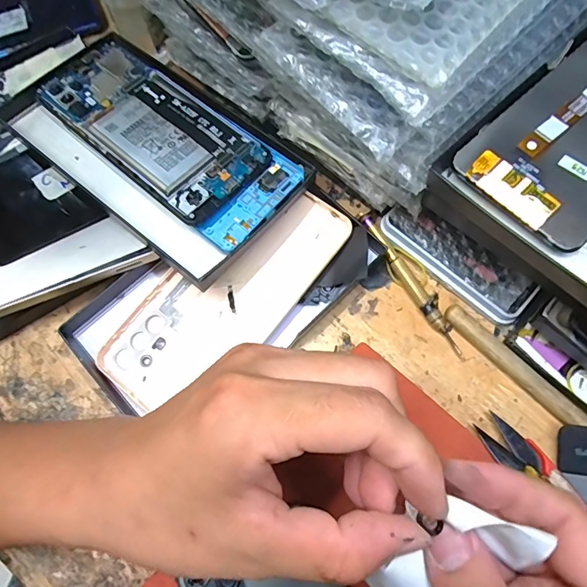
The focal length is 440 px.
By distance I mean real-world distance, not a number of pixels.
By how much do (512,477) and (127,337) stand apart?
0.211 m

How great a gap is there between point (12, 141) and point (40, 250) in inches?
3.63

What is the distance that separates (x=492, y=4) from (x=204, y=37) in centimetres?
15.4

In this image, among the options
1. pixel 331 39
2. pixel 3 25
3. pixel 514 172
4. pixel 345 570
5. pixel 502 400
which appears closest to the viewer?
pixel 345 570

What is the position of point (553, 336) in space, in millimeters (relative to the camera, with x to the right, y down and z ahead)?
(152, 25, 258)

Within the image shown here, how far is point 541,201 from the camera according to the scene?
19.6cm

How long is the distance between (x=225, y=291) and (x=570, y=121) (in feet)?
0.659

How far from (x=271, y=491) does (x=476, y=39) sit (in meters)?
0.183

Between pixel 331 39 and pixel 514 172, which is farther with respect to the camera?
pixel 514 172

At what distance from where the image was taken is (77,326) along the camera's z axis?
26.4cm

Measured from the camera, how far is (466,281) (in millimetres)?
259

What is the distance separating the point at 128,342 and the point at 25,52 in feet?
0.743

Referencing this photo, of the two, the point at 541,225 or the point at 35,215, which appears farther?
the point at 35,215

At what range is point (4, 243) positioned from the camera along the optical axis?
0.265 m

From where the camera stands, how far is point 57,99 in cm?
28.3

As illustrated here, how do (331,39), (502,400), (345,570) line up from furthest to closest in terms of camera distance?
(502,400)
(331,39)
(345,570)

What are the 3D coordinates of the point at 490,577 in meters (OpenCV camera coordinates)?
(0.066, 0.096, 0.149)

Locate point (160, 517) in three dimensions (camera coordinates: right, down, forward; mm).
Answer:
(-45, 76, 149)

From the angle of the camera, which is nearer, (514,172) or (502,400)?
(514,172)

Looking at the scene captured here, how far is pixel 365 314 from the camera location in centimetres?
27.3

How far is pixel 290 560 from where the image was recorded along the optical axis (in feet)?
0.489

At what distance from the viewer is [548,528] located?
0.160 m

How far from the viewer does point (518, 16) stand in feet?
0.588
